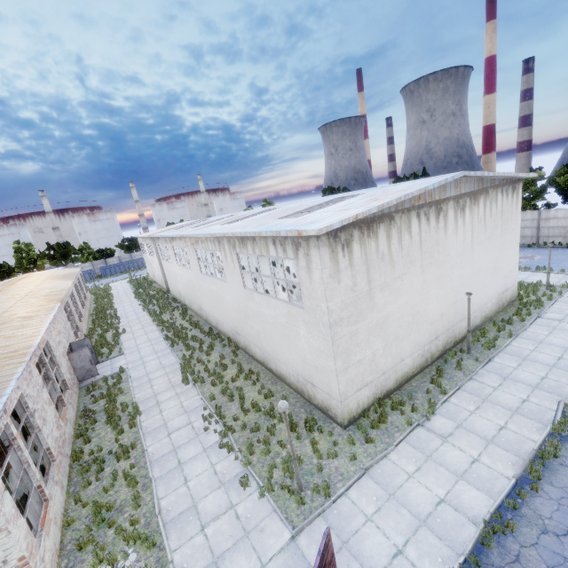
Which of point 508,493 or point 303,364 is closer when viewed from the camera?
point 508,493

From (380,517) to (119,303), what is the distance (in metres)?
40.2

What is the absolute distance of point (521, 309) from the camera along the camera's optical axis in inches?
706

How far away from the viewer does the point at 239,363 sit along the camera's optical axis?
17.4m

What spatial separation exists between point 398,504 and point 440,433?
3.29 metres

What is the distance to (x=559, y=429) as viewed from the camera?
954 cm

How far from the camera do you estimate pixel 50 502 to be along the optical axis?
9367 mm

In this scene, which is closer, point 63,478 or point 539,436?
point 539,436

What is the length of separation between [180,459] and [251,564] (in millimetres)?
5064

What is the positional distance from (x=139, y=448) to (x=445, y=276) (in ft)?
53.3

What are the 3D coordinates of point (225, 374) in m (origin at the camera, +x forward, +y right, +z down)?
(16.94, -3.47, 5.37)

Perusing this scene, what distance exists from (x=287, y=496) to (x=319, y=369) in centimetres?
437

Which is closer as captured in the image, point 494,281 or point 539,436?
point 539,436

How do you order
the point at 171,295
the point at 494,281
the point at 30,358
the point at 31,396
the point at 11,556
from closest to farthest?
the point at 11,556 < the point at 31,396 < the point at 30,358 < the point at 494,281 < the point at 171,295

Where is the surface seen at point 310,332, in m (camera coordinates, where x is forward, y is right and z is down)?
(11.37, 1.05, 1.94)

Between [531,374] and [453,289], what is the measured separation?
15.7 feet

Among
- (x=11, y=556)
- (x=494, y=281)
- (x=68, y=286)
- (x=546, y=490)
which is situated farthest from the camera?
(x=68, y=286)

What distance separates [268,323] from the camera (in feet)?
47.6

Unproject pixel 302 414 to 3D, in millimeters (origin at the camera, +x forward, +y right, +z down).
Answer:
(12672, 812, 5801)

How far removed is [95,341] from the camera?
25.7m

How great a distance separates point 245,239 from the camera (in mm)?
13852

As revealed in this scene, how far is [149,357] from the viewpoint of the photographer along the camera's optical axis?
827 inches

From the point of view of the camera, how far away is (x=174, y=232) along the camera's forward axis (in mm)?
27219
